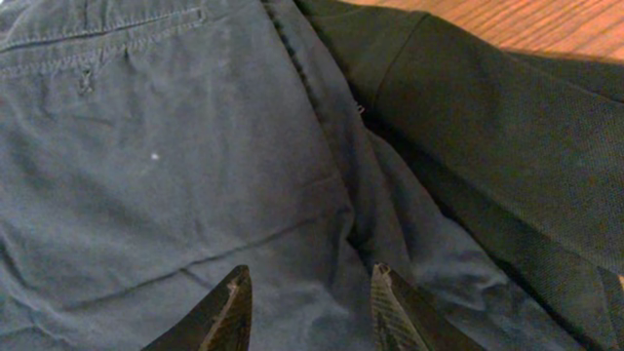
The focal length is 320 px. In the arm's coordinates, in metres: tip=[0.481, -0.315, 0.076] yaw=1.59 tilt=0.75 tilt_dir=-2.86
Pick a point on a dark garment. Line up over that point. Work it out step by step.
Dark garment: at (196, 162)
Spot straight below the gripper: (334, 283)
Gap right in the image ≈ -0.068 m
Gap up in the image ≈ 0.057 m
Image right, in the arm's axes = (cos(yaw), sin(yaw)) = (cos(1.59), sin(1.59)) = (-0.019, 1.000)
Image up, in the arm's axes = (-sin(yaw), cos(yaw)) = (-1.000, -0.019)
Move = gap right * image right + gap up * image up = -0.068 * (-0.019, 1.000) + 0.057 * (-1.000, -0.019) = (-0.056, -0.069) m
New position = tip + move = (0.481, -0.315) + (-0.056, -0.069) = (0.425, -0.384) m
Distance to move = sqrt((-0.056)^2 + (-0.069)^2) = 0.089 m
Lined up already (within 0.02 m)? 0.089 >= 0.02, so no
